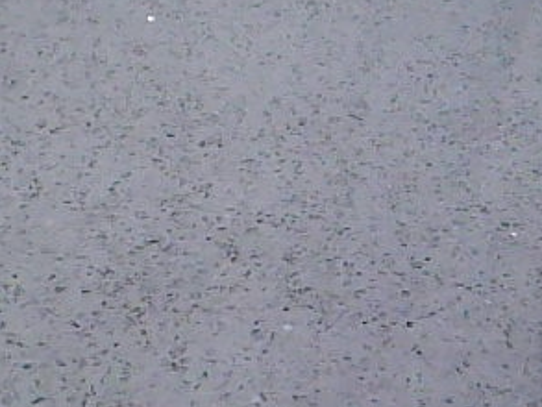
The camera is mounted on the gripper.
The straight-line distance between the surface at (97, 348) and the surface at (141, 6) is 9 in.
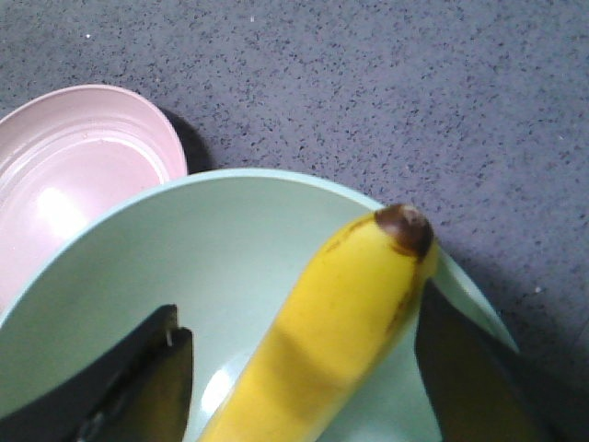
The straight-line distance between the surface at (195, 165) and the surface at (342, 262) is 7 in.
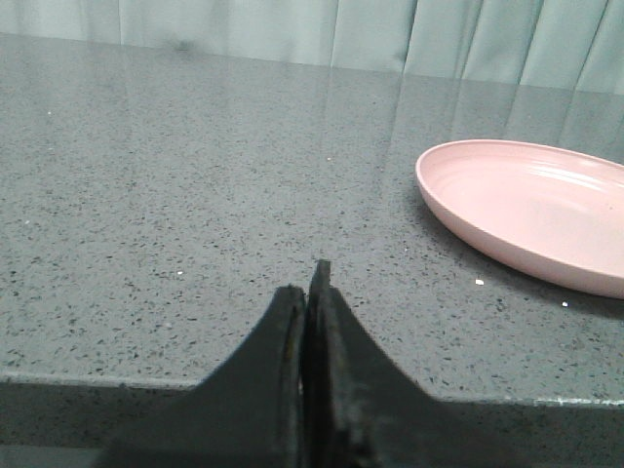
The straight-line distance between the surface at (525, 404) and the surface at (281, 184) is 8 in.
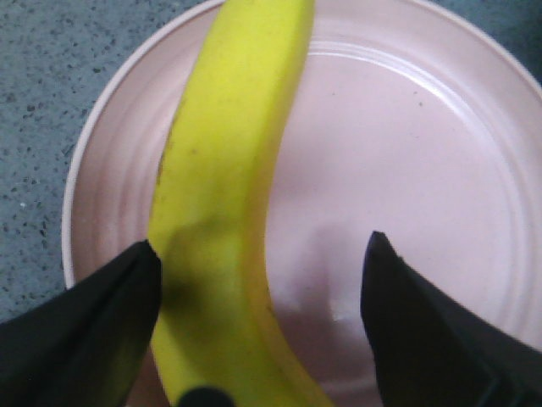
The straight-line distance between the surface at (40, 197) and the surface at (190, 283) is 4 in.
